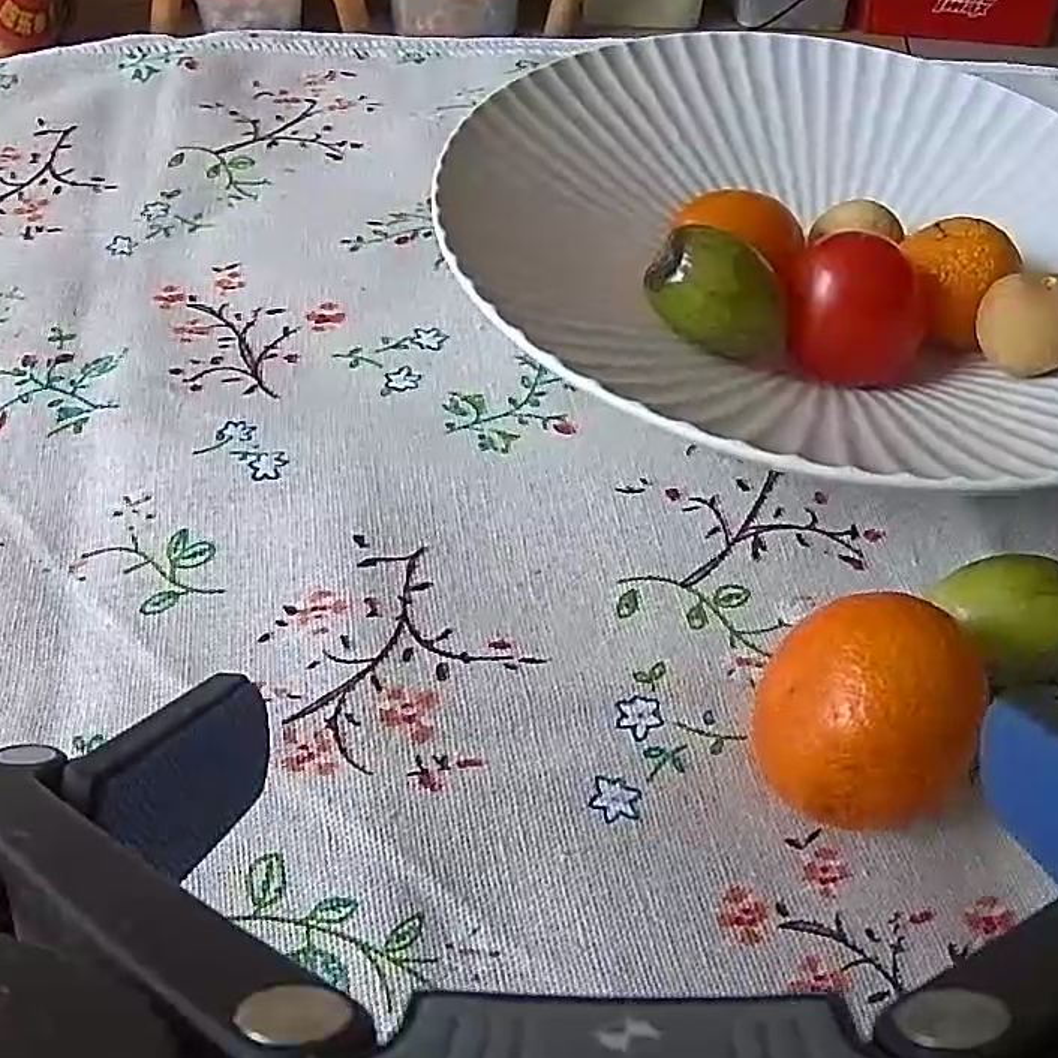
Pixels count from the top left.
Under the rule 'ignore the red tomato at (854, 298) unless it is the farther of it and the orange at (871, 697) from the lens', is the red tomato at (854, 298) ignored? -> no
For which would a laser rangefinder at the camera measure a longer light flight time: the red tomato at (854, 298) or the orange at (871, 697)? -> the red tomato
